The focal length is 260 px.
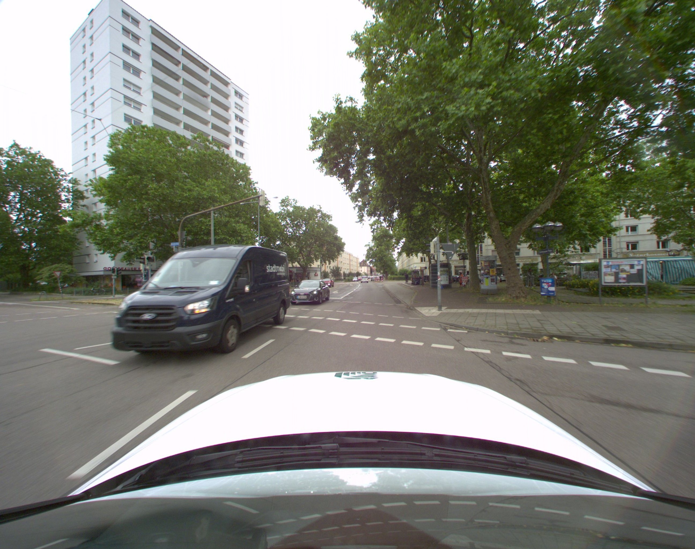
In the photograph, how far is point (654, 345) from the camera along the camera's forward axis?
5787 mm

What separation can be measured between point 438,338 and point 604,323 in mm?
5246

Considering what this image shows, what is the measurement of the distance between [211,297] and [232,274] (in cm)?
206

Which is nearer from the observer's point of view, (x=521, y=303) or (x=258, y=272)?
(x=258, y=272)

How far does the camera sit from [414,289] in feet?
104

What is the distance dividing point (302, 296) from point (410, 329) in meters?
8.47

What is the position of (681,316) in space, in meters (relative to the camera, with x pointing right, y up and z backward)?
(10.29, -1.35, -8.12)

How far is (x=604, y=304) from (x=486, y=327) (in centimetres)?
792

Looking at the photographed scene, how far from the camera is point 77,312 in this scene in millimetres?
14804

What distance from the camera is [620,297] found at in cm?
1324

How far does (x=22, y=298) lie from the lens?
32.6 metres

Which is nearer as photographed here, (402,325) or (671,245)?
(402,325)

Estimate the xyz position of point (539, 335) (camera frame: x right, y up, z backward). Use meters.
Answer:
(4.90, -1.60, -6.79)

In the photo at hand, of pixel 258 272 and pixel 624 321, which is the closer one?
pixel 258 272

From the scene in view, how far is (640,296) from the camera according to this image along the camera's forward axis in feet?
42.6

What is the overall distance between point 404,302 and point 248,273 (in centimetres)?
1178

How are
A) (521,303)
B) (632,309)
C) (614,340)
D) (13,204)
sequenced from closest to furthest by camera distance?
(614,340)
(632,309)
(521,303)
(13,204)

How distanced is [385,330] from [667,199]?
4491 cm

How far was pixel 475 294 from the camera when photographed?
19531mm

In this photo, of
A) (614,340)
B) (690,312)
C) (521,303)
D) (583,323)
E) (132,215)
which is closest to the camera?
(614,340)

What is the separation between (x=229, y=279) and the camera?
663 centimetres

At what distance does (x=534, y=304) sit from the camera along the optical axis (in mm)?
12526

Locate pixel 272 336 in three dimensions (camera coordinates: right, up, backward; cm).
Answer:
(-216, -168, -699)
